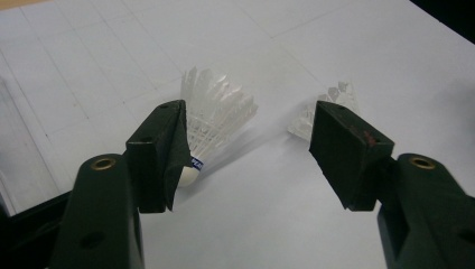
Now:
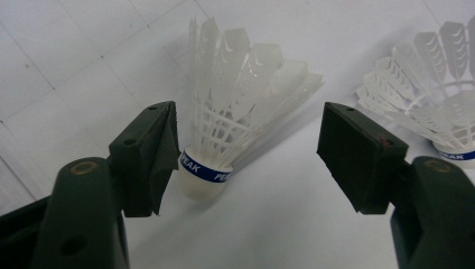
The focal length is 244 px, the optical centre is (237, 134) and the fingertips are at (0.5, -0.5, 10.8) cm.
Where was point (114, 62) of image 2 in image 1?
[131, 105]
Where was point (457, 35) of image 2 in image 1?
[344, 89]
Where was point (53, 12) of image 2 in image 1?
[99, 79]
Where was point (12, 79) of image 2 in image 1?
[63, 111]
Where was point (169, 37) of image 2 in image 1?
[167, 94]
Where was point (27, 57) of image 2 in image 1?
[76, 100]
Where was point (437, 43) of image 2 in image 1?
[339, 93]
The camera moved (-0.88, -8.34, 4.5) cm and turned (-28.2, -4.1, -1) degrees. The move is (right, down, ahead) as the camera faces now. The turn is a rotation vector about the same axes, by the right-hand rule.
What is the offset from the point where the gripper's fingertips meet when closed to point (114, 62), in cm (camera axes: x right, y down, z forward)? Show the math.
Same point in image 1: (131, 105)
Lens distortion: small
Without the rotation = (131, 105) rotated by (28.2, 4.1, 1) degrees = (134, -36)
Shift in y = -36 − 62 = -98 px
Pixels from centre = -36 − 134 = -170 px
Depth = (focal length × move down − pixels from centre × move ahead) ÷ shift = (244 × (-8.34) − (-170) × 4.5) ÷ (-98) = (-2034.96 − (-765)) ÷ (-98) = -1269.96 ÷ (-98) = 13.0 cm
Right of the camera = (x − centre x) × depth ÷ focal length = (114 − 237) × 13.0 ÷ 244 = -6.6 cm
Down from the camera = (y − centre y) × depth ÷ focal length = (62 − 134) × 13.0 ÷ 244 = -3.8 cm
Offset = (right, down, depth) − fingertips = (-6.6, -3.8, 13.0) − (0.5, -0.5, 10.8) = (-7.1, -3.3, 2.2) cm
Between the fingers? no
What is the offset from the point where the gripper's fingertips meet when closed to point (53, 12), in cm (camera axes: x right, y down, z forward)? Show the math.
Same point in image 1: (99, 79)
Lens distortion: small
Without the rotation = (99, 79) rotated by (28.2, 4.1, 1) degrees = (89, -74)
Shift in y = -74 − 12 = -86 px
Pixels from centre = -74 − 134 = -208 px
Depth = (focal length × move down − pixels from centre × move ahead) ÷ shift = (244 × (-8.34) − (-208) × 4.5) ÷ (-86) = (-2034.96 − (-936)) ÷ (-86) = -1098.96 ÷ (-86) = 12.8 cm
Right of the camera = (x − centre x) × depth ÷ focal length = (53 − 237) × 12.8 ÷ 244 = -9.7 cm
Down from the camera = (y − centre y) × depth ÷ focal length = (12 − 134) × 12.8 ÷ 244 = -6.4 cm
Offset = (right, down, depth) − fingertips = (-9.7, -6.4, 12.8) − (0.5, -0.5, 10.8) = (-10.2, -5.9, 2.0) cm
Between the fingers? no
